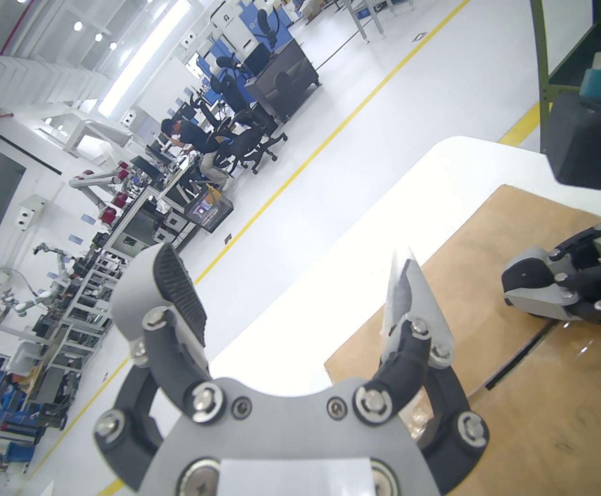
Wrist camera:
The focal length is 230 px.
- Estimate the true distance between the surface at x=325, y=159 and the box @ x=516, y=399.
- 208.7 centimetres
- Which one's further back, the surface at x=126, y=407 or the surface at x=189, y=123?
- the surface at x=189, y=123
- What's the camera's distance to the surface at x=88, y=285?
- 400.8 centimetres
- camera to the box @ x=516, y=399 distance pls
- 15.9 centimetres
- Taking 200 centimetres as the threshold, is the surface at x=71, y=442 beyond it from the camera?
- yes
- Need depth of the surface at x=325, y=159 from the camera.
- 202.2 centimetres
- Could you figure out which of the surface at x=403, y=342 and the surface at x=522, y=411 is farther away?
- the surface at x=522, y=411
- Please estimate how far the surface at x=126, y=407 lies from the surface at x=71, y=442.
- 479.7 centimetres
